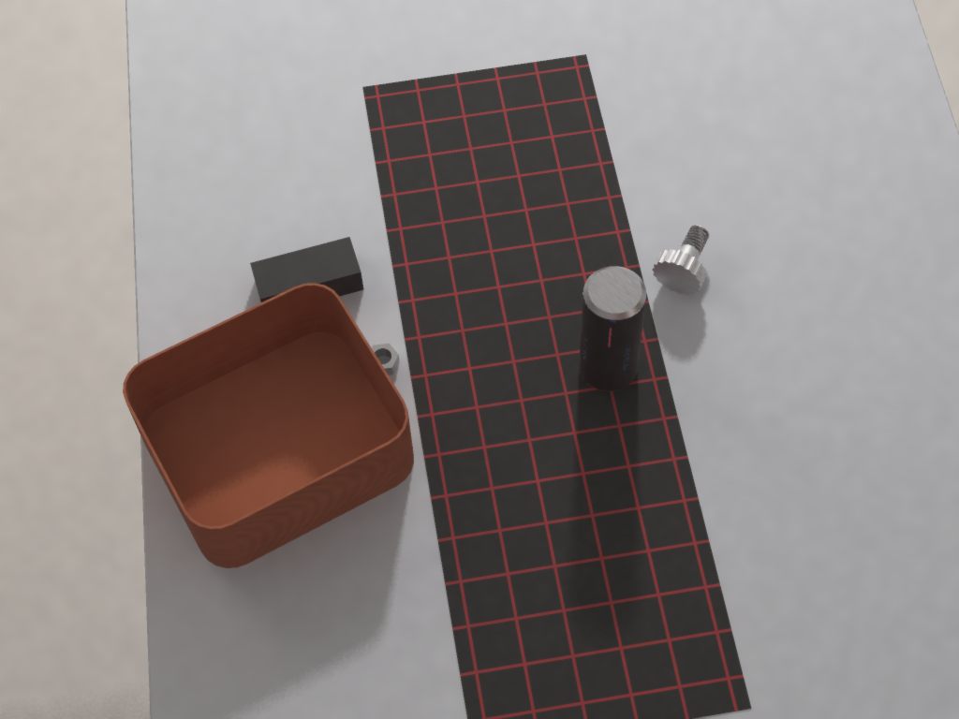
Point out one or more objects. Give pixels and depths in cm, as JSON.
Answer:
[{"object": "bolt", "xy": [683, 264], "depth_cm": 151.1}, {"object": "can", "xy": [612, 328], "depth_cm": 139.9}]

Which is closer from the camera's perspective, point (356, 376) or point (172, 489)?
point (172, 489)

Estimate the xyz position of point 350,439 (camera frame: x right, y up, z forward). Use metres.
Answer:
(-0.115, -0.071, 1.482)

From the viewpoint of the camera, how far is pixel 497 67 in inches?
66.40

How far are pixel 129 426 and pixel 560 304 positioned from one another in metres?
0.901

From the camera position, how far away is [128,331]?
2.322 metres

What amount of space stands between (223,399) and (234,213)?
0.670 ft

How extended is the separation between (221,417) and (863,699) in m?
0.606

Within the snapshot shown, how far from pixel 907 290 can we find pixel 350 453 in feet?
1.763

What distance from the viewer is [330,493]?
1405 mm

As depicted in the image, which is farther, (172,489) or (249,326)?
(249,326)

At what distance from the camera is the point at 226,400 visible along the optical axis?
4.935 ft

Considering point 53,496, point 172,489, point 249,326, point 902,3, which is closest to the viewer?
point 172,489

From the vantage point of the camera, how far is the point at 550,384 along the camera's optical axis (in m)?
1.507

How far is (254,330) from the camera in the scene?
1483mm

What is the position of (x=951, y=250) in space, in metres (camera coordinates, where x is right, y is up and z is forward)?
(0.444, 0.103, 1.567)

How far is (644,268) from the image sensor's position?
1.566m

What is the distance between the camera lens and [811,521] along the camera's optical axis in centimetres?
143.5
